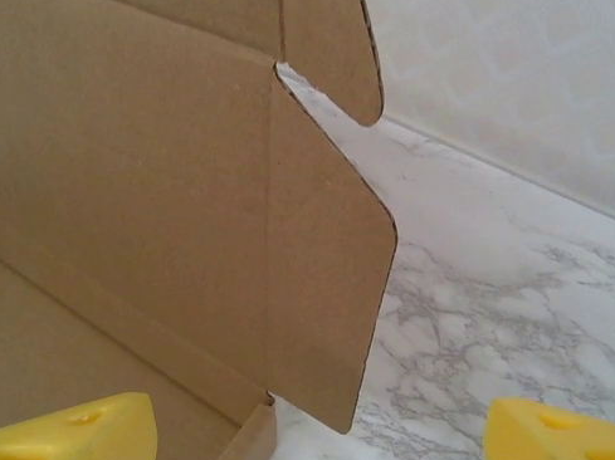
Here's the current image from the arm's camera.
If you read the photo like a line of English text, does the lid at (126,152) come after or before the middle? before
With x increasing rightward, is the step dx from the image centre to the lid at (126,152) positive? no
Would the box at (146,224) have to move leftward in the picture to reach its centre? no
